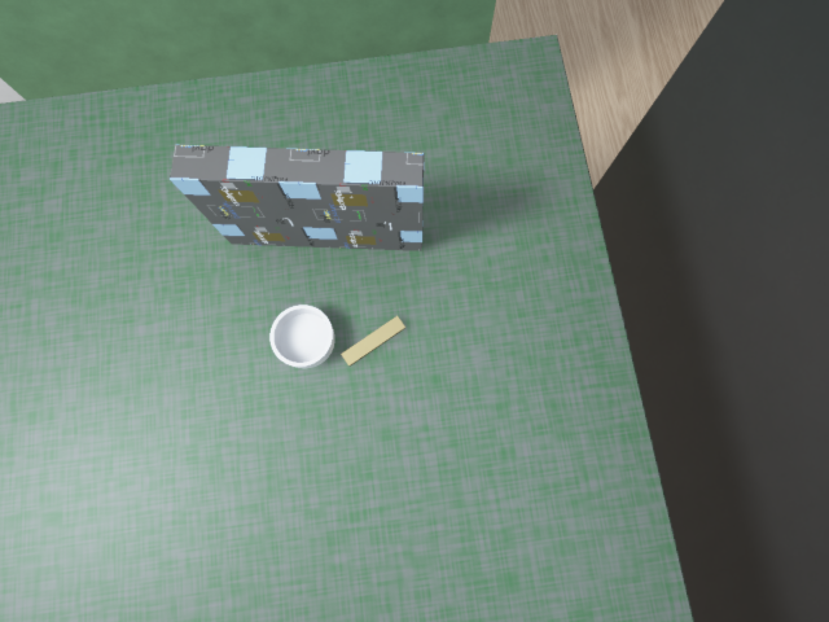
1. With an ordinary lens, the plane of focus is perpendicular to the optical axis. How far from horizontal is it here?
14°
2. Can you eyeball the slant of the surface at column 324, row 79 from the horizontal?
0°
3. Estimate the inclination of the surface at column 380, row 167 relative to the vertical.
90°
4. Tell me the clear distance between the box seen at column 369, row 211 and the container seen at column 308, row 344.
7 centimeters
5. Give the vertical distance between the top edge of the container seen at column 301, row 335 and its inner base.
2 centimeters
